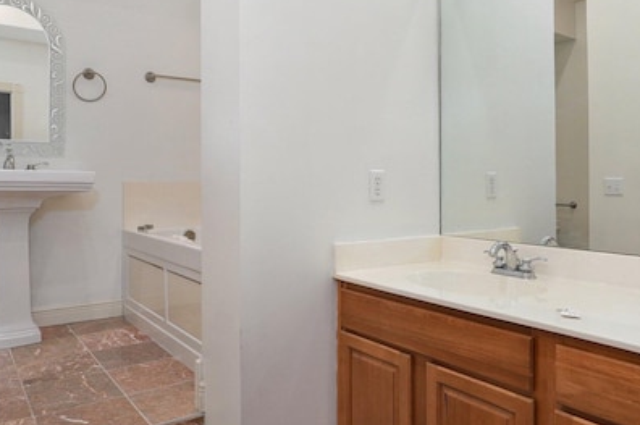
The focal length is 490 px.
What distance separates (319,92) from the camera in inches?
66.2

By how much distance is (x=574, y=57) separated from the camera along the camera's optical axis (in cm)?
171

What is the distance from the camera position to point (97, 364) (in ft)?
7.92

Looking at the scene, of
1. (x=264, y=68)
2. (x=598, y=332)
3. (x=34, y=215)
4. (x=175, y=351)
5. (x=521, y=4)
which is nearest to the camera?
(x=598, y=332)

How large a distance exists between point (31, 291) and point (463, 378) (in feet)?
8.87

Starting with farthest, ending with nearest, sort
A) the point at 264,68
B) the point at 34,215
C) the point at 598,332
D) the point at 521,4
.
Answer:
1. the point at 34,215
2. the point at 521,4
3. the point at 264,68
4. the point at 598,332

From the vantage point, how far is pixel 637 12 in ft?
5.03

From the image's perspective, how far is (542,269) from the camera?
5.74ft

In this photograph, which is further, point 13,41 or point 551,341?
point 13,41

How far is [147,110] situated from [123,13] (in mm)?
650

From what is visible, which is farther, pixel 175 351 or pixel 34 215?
pixel 34 215

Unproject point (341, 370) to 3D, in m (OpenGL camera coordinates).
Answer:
(0.08, -0.55, -1.74)

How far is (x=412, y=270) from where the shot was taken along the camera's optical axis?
1.82 meters

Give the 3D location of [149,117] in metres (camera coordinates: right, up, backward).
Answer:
(-1.18, 0.66, -3.36)

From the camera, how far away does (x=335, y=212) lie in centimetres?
173

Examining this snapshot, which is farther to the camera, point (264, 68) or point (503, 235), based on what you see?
point (503, 235)

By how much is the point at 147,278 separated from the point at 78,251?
0.60 m

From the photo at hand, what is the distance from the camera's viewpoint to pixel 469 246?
196 centimetres

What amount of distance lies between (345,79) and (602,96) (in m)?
0.86

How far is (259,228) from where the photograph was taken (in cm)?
156

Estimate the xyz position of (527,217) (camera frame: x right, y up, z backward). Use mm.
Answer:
(771, -16, -1840)

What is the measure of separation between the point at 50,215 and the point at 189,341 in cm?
138

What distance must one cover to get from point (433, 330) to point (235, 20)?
111 centimetres
